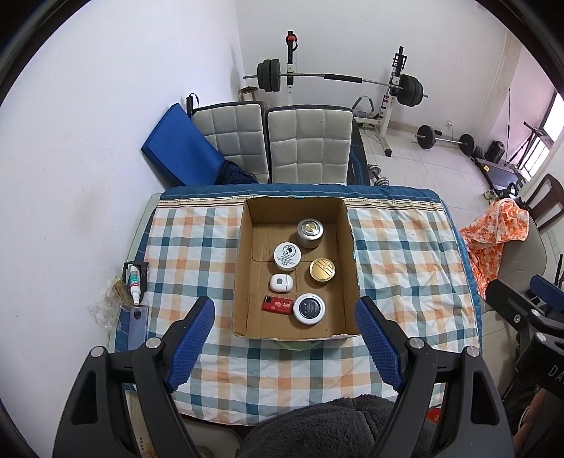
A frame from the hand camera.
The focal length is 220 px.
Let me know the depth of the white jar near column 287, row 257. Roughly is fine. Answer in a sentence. The z-distance from the camera to the white jar near column 287, row 257 is 54 centimetres.
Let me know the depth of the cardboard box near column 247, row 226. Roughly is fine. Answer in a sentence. The z-distance from the camera to the cardboard box near column 247, row 226 is 55 centimetres.
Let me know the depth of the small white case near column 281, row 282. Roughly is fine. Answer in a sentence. The z-distance from the camera to the small white case near column 281, row 282 is 52 centimetres.
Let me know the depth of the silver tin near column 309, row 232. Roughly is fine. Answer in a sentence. The z-distance from the camera to the silver tin near column 309, row 232 is 55 centimetres.
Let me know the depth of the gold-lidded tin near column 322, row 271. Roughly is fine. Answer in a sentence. The z-distance from the camera to the gold-lidded tin near column 322, row 271 is 53 centimetres.
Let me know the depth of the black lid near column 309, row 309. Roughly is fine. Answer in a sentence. The z-distance from the camera to the black lid near column 309, row 309 is 48 centimetres.
